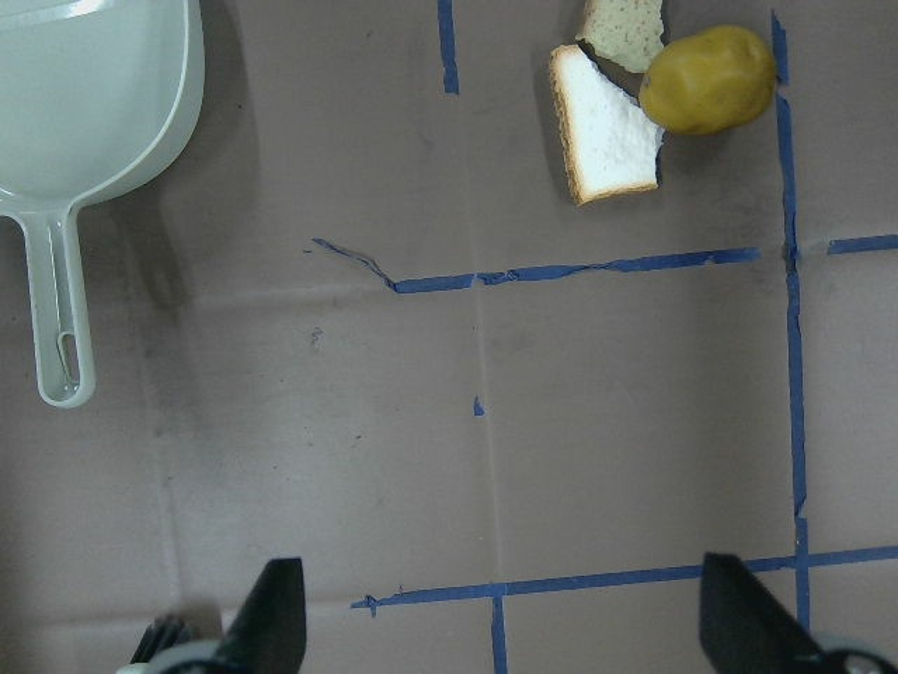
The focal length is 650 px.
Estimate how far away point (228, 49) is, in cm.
46.6
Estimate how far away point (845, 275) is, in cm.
48.3
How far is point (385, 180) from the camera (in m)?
0.475
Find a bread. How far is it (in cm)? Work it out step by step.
Position in the image: (609, 139)
Opposite edges: (560, 127), (643, 113)
Span in the image = √((643 - 560)² + (127 - 113)²) = 84 px
Actual span ≈ 5.8 cm
Distance = focal length × actual span / span in the image = 650 × 5.8 / 84 = 44.9 cm
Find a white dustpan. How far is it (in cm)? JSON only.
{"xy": [101, 76], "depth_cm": 46.6}
